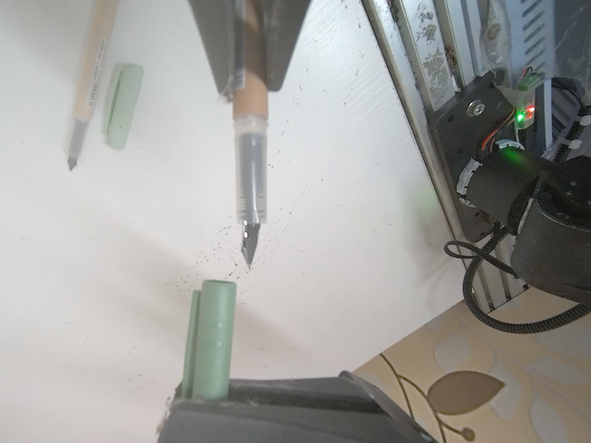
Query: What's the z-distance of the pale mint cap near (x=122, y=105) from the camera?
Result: Along the camera's viewing axis, the pale mint cap near (x=122, y=105) is 193 mm out.
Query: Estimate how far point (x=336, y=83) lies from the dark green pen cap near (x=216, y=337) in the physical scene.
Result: From the dark green pen cap near (x=216, y=337) to point (x=336, y=83) it is 223 mm.
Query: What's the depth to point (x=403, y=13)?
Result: Point (x=403, y=13) lies at roughly 245 mm from the camera.
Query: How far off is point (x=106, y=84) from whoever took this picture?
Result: The range from the camera to point (x=106, y=84) is 192 mm.
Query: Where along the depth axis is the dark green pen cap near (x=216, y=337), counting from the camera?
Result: The dark green pen cap near (x=216, y=337) has a depth from the camera of 96 mm.
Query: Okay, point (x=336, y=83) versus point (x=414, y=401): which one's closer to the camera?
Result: When point (x=336, y=83) and point (x=414, y=401) are compared by distance to the camera, the closer is point (x=336, y=83).
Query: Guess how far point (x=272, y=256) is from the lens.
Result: The scene depth at point (x=272, y=256) is 327 mm.
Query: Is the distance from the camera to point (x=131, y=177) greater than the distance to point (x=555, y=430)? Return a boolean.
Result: false
